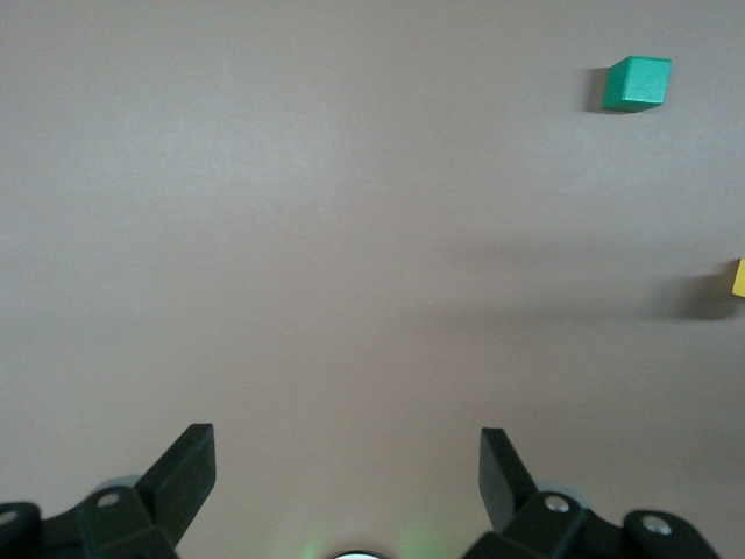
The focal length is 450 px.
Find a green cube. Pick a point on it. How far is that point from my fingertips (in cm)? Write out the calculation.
Where the fingertips would meet: at (347, 455), depth ≈ 16.4 cm
Green cube: at (637, 80), depth ≈ 51.3 cm
Forward = object depth - fingertip depth = 51.3 - 16.4 = 34.9 cm
Right of the fingertips ≈ 31.0 cm
Down from the fingertips ≈ -29.6 cm
Straight-line distance = sqrt(forward^2 + right^2 + down^2) = sqrt(34.9^2 + 31.0^2 + (-29.6)^2) = 55.3 cm
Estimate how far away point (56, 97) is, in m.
0.576
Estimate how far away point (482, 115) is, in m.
0.570
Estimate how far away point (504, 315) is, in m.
0.618
